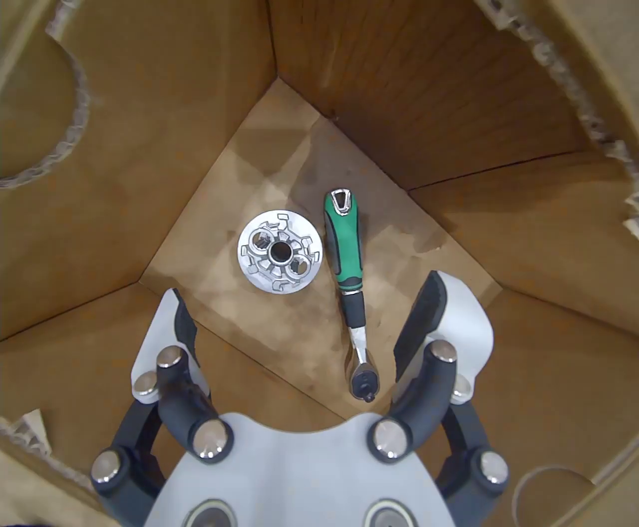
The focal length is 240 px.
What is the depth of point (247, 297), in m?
0.23
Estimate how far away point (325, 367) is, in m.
0.25
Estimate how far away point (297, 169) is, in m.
0.21
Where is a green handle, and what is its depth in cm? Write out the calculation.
Position in the image: (340, 211)
Opposite edges: (339, 189), (347, 290)
Size in pixels = sqrt((347 - 339)^2 + (290 - 189)^2) = 101 px
Real size ≈ 8.6 cm
Distance from the camera = focal length * real size / size in pixels = 240 * 8.6 / 101 = 20.4 cm
